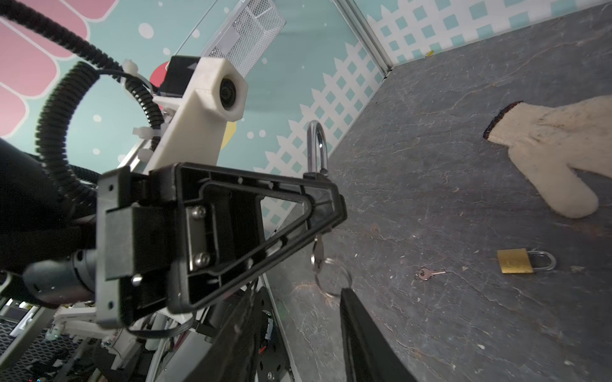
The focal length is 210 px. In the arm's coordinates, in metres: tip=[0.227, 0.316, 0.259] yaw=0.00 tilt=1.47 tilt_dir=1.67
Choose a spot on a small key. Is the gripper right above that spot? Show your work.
Small key: pixel (424, 273)
Spot straight below the gripper: below the picture
Error right in the picture ≈ 0.010 m
Error up in the picture ≈ 0.125 m
Picture right, in the arm's axes = (cos(yaw), sin(yaw)) = (cos(0.00), sin(0.00)) = (1.000, 0.000)
Picture up, in the arm's axes = (-sin(yaw), cos(yaw)) = (0.000, 1.000)
Move = error right × picture right + error up × picture up = 0.010 × (1.000, 0.000) + 0.125 × (0.000, 1.000) = (0.010, 0.125) m
Target = tip + move = (0.227, 0.316) + (0.010, 0.125) = (0.237, 0.441) m
Length of the move = √(0.010² + 0.125²) = 0.125 m
Lined up (within 0.02 m)? 0.125 ≥ 0.02, so no
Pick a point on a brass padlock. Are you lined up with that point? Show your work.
Brass padlock: pixel (515, 263)
Spot straight below the gripper: below the picture
Error right in the picture ≈ 0.099 m
Error up in the picture ≈ 0.090 m
Picture right, in the arm's axes = (cos(yaw), sin(yaw)) = (cos(0.00), sin(0.00)) = (1.000, 0.000)
Picture up, in the arm's axes = (-sin(yaw), cos(yaw)) = (0.000, 1.000)
Move = error right × picture right + error up × picture up = 0.099 × (1.000, 0.000) + 0.090 × (0.000, 1.000) = (0.099, 0.090) m
Target = tip + move = (0.227, 0.316) + (0.099, 0.090) = (0.326, 0.406) m
Length of the move = √(0.099² + 0.090²) = 0.134 m
Lined up (within 0.02 m)? 0.134 ≥ 0.02, so no
